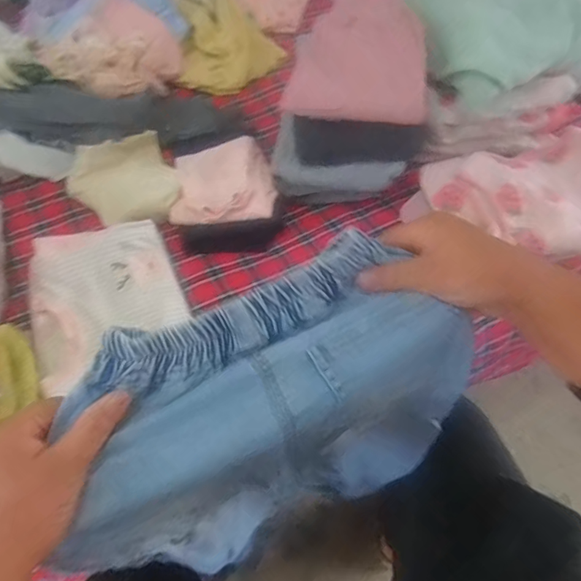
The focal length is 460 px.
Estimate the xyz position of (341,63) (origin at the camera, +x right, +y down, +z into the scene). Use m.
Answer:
(0.068, -0.304, 0.619)

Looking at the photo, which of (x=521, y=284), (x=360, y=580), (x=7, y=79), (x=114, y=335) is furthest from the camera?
(x=360, y=580)

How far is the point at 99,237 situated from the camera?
62.9 cm

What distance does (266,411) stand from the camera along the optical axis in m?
0.305

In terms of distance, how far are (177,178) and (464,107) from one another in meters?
0.458

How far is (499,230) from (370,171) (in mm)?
199

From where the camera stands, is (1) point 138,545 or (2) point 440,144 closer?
(1) point 138,545

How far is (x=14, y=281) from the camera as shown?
63.9cm

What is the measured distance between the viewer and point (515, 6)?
0.722 meters

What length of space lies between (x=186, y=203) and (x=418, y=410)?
1.459ft

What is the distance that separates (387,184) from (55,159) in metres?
0.543

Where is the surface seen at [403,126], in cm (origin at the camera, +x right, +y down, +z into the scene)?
(15.5, -22.6, 63.9)

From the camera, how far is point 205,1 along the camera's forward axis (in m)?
0.975

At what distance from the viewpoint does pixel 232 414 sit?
0.302 metres

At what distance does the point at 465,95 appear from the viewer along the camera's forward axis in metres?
0.708

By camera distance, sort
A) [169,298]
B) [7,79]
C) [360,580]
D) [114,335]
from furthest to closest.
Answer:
[360,580] > [7,79] > [169,298] > [114,335]

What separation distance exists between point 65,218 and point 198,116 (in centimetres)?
28.6

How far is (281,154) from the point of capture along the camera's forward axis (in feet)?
2.322

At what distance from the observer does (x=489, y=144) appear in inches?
30.89

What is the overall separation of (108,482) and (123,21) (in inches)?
35.68

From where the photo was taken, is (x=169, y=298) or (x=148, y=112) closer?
(x=169, y=298)

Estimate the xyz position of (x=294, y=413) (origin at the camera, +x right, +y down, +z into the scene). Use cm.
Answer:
(0.3, 8.1, 30.7)

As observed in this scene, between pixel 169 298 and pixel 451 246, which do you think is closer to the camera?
pixel 451 246
